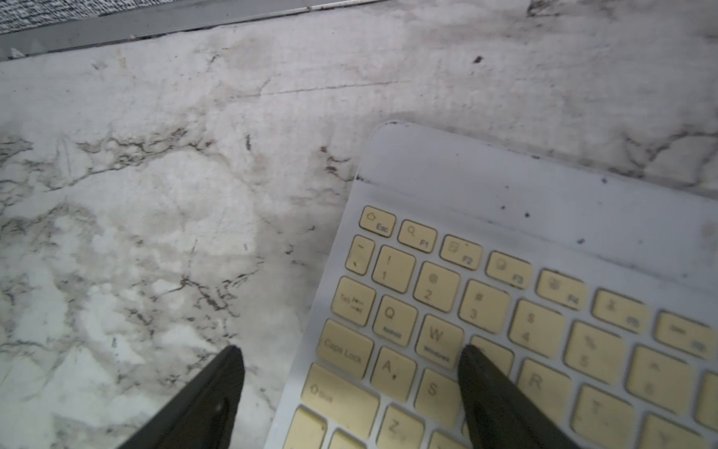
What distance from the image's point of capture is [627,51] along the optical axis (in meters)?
0.104

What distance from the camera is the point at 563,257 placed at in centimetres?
9.7

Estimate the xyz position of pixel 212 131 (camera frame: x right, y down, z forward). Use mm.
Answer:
(-76, -45, 137)

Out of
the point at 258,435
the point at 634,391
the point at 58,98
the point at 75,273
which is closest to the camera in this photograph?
the point at 634,391

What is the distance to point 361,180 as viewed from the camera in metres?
0.111

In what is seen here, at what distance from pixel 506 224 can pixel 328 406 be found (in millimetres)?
92

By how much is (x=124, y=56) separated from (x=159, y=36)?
0.085 feet

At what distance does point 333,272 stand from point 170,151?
0.110 meters

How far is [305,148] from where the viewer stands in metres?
0.125

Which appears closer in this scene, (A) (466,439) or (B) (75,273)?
(A) (466,439)

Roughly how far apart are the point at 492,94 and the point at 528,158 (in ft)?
0.095

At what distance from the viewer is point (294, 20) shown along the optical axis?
135mm

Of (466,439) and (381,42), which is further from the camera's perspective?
(381,42)

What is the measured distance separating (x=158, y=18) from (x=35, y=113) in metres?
0.102

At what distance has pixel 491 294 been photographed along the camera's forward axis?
0.325ft

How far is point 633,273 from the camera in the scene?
0.091m

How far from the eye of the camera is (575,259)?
0.096 m

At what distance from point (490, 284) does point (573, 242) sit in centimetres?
3.1

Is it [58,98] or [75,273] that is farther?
[58,98]

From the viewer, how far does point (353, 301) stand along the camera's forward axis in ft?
0.352

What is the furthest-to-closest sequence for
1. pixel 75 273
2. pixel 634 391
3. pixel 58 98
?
pixel 58 98 → pixel 75 273 → pixel 634 391

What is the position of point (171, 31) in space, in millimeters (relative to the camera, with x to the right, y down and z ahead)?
(-112, -107, 153)

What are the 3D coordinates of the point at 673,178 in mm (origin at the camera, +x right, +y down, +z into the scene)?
(107, -15, 96)
